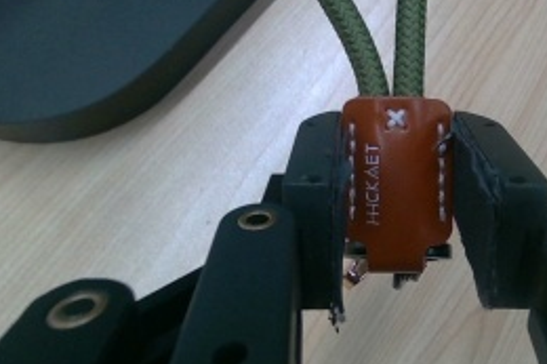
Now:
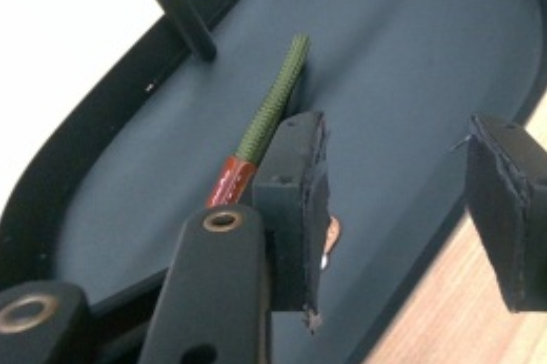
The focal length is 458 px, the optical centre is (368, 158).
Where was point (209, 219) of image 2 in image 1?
on the gripper
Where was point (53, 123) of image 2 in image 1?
out of view
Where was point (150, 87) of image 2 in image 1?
out of view
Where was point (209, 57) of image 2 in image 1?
out of view
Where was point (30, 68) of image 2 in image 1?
out of view
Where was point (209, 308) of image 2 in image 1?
on the gripper
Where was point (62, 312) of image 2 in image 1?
on the gripper
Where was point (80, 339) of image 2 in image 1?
on the gripper
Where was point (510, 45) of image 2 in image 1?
out of view
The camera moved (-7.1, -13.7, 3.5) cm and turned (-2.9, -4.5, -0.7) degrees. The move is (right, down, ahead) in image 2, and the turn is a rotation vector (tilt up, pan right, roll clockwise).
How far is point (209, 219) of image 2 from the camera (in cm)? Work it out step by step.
Match in image 1: it moves with the camera, so can't triangulate
Depth by eye ≈ 7.5 cm
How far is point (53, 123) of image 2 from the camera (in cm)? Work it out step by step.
Match in image 1: out of view, so can't triangulate
Depth by eye ≈ 21.3 cm
